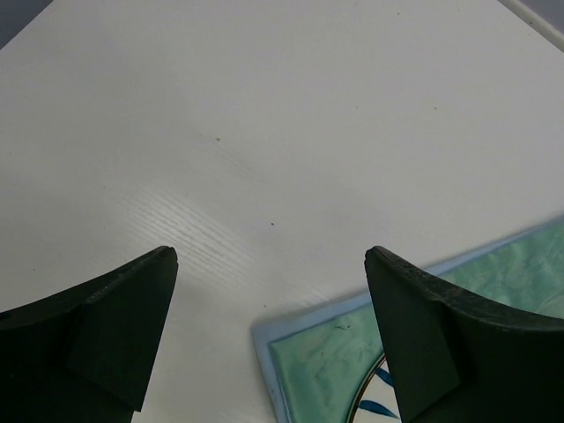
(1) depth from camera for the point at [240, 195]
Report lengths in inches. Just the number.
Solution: 11.0
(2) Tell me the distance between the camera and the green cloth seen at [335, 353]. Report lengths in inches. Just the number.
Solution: 10.3
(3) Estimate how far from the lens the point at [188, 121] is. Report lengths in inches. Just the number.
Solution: 11.2
